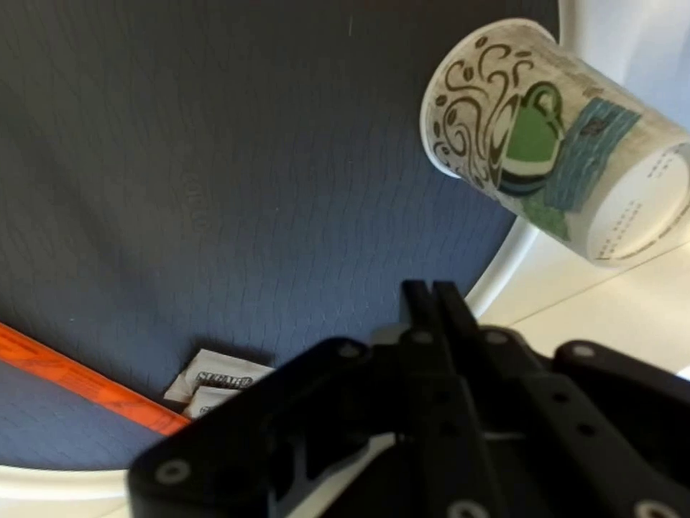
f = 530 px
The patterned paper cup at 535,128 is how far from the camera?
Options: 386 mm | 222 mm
222 mm
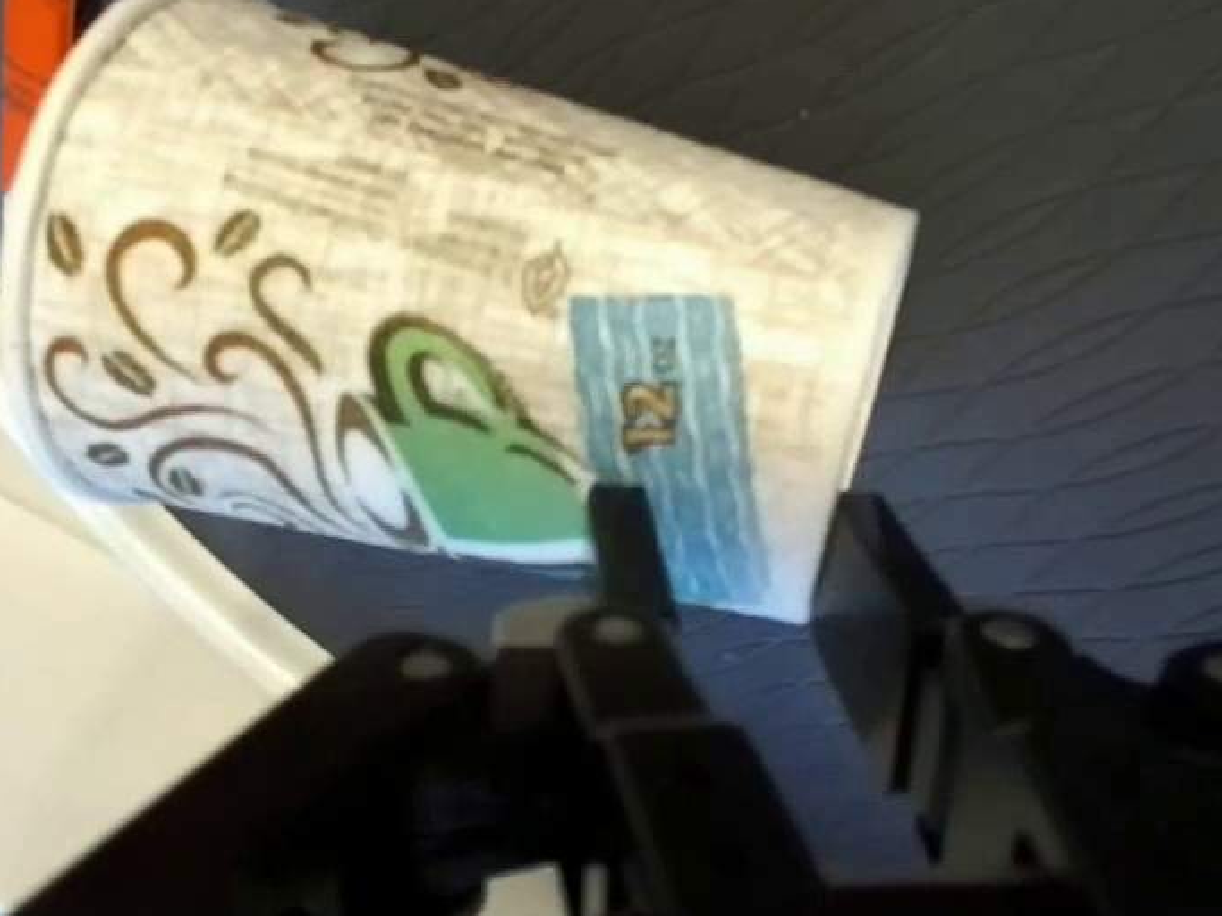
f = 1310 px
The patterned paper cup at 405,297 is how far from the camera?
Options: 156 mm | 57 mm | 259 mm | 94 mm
156 mm
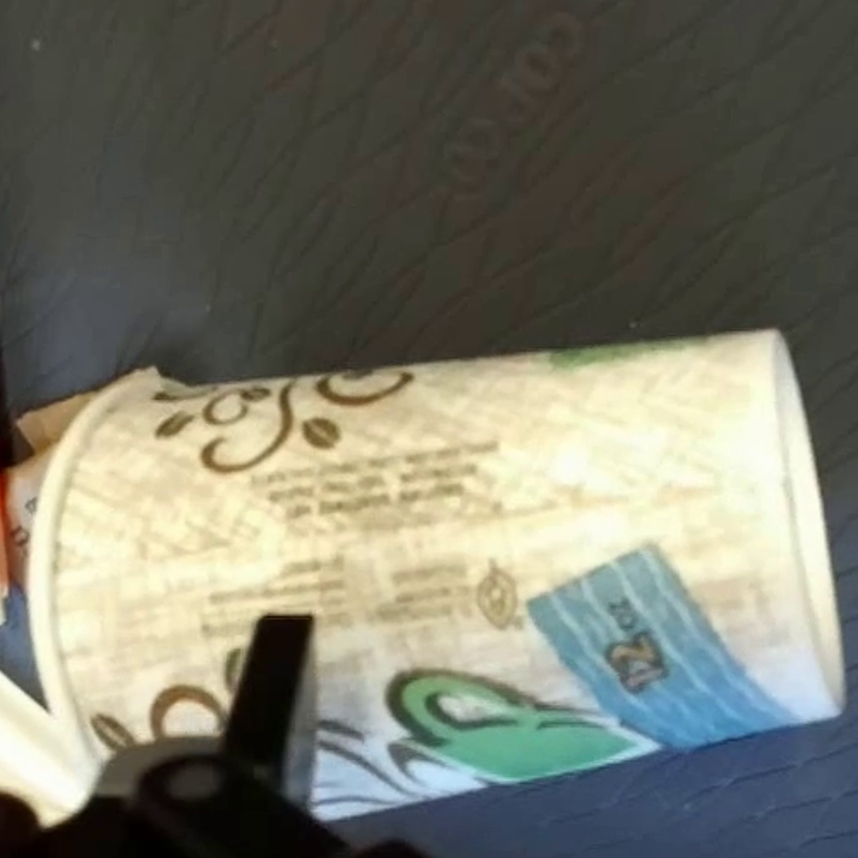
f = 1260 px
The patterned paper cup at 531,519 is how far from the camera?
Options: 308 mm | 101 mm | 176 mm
176 mm
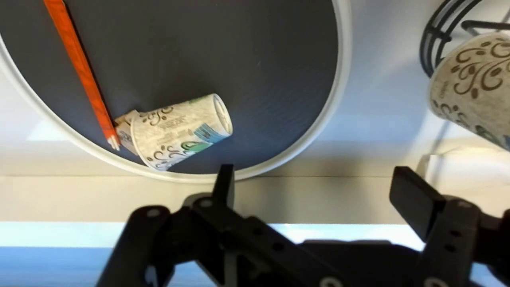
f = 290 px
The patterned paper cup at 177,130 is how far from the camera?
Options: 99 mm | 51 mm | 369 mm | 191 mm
369 mm
